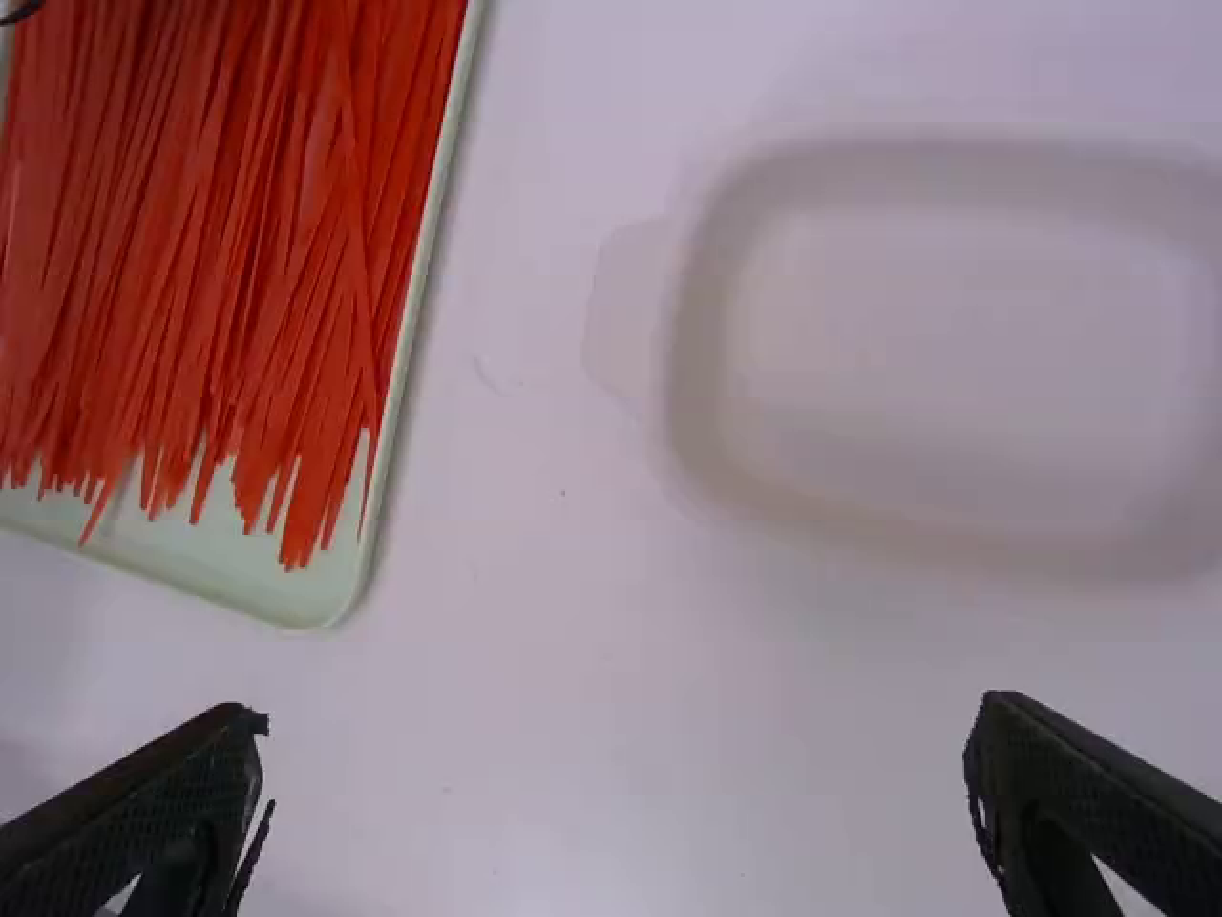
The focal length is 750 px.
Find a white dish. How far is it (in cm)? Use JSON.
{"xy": [955, 344], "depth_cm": 26.2}
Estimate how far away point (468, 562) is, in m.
0.316
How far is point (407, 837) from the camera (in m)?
0.324
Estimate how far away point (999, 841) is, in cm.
8.9
